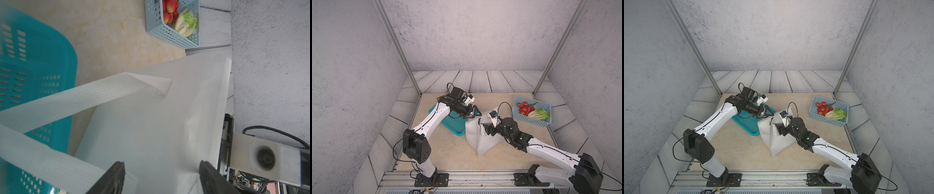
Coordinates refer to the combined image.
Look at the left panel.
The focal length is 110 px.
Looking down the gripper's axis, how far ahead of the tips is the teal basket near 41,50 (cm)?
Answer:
9.6 cm
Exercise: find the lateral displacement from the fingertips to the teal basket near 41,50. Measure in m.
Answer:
0.156 m to the left
